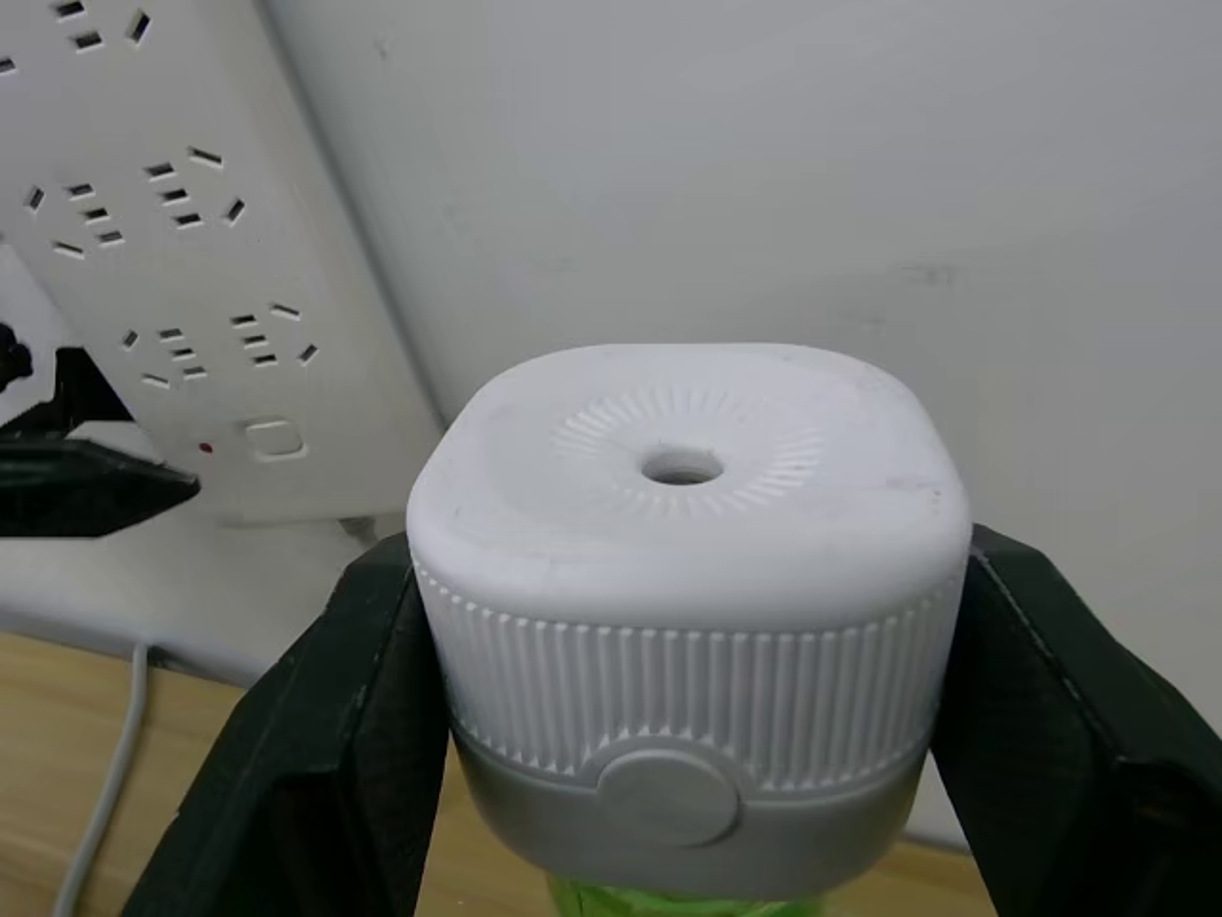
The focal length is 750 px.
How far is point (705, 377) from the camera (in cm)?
9.9
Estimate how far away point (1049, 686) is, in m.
0.063
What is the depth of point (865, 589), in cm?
6.2
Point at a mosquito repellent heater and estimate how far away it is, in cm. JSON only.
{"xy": [690, 553], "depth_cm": 6.4}
